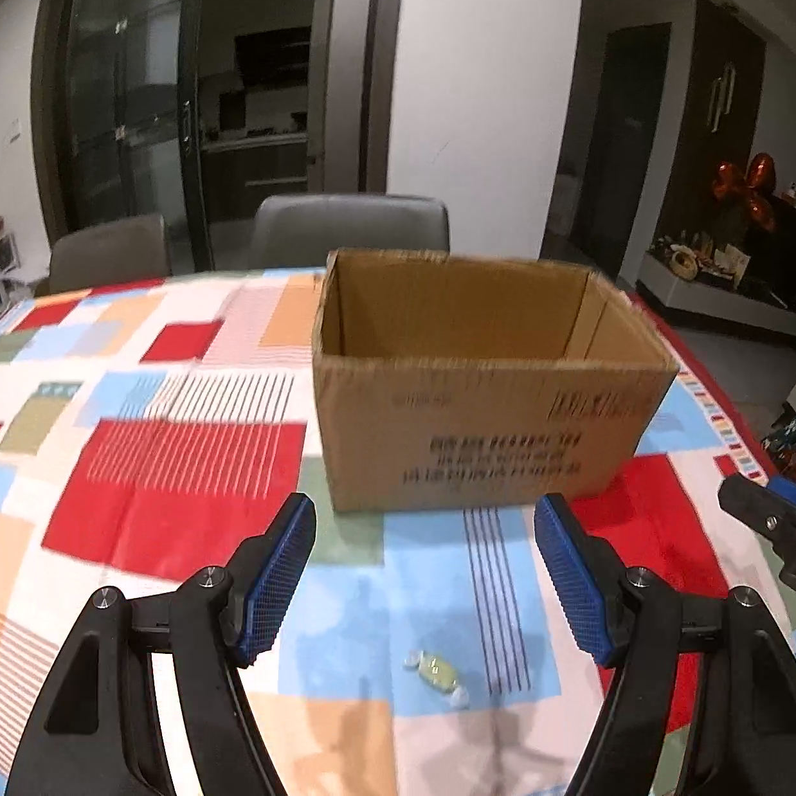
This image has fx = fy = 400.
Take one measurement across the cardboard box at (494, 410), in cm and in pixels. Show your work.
Actual size ≈ 20.0 cm
Edge pixels: (493, 260), (496, 505)
Size in the image = √((496 - 493)² + (505 - 260)²) = 245 px
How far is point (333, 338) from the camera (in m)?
0.286
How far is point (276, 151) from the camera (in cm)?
260.4
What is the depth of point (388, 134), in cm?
108.7
